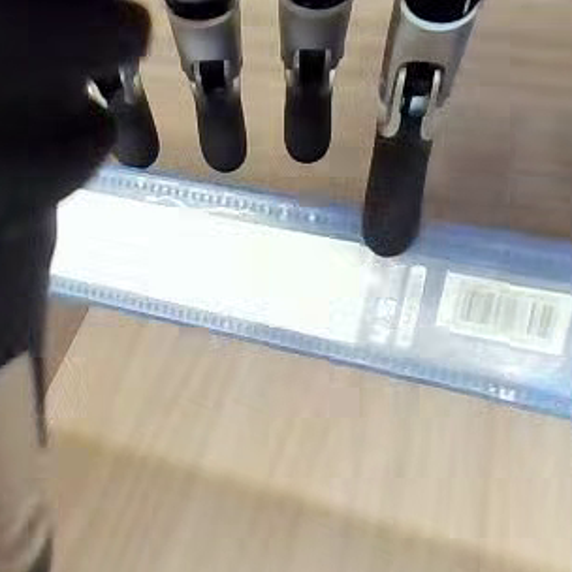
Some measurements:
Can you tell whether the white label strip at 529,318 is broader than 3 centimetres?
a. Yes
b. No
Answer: b.
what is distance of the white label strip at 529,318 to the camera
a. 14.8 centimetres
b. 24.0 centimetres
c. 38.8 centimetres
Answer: a.
